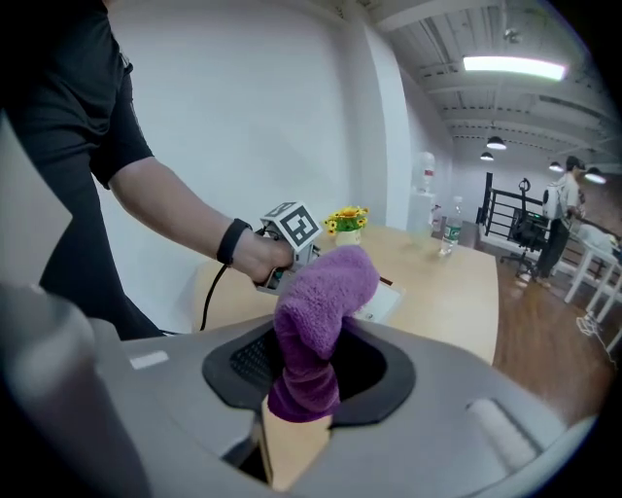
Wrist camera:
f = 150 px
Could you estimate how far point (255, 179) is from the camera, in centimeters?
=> about 74.1 centimeters
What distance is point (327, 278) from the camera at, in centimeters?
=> about 8.9 centimeters
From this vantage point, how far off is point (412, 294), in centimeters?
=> about 35.1 centimeters
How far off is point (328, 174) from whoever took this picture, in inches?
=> about 39.6 inches
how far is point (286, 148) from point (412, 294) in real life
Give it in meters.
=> about 0.944 meters
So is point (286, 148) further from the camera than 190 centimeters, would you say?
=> no
